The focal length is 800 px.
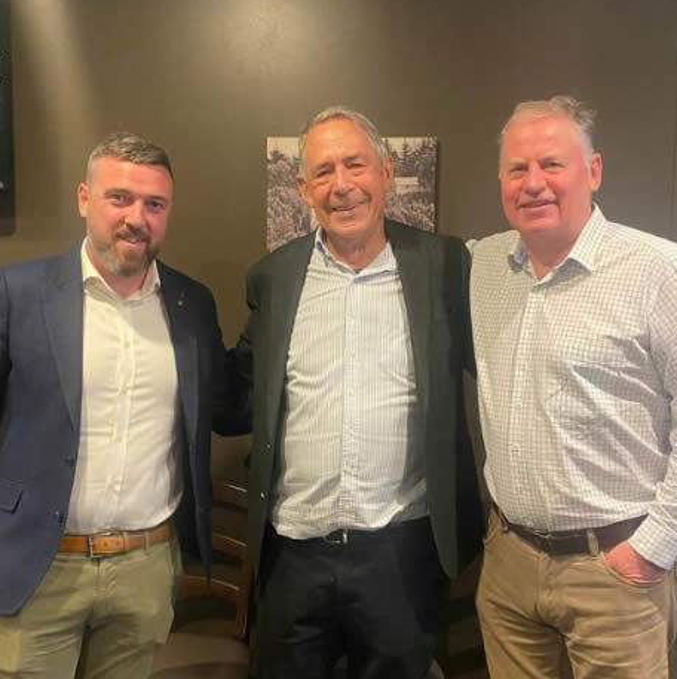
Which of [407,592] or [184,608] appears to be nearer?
[407,592]

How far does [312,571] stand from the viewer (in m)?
1.83

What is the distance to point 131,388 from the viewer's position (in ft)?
5.72

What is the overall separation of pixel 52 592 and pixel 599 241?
1377 millimetres

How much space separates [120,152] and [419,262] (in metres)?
0.71

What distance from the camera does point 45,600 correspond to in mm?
1687

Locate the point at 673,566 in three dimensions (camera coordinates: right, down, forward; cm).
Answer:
(71, 48, 169)

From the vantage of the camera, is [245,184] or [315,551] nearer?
[315,551]

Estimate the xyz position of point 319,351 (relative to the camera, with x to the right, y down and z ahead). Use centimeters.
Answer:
(-4, 3, 184)

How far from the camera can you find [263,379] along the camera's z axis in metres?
1.89

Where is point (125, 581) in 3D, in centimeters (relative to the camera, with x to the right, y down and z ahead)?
(-47, 54, 174)

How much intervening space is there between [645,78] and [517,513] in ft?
4.48

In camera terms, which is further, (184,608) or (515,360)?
(184,608)

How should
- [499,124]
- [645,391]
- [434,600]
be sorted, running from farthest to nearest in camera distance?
[499,124] > [434,600] > [645,391]

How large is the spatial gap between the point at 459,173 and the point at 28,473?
1445 mm

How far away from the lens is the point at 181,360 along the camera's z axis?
5.96ft

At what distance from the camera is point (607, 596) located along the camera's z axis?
1612 millimetres

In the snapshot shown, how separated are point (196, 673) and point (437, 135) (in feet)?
5.45

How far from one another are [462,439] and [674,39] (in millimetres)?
1330

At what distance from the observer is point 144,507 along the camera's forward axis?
1.76 metres

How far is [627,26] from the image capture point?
230cm

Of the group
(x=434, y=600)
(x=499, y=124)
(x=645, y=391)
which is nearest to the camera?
(x=645, y=391)

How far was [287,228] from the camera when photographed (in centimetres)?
238
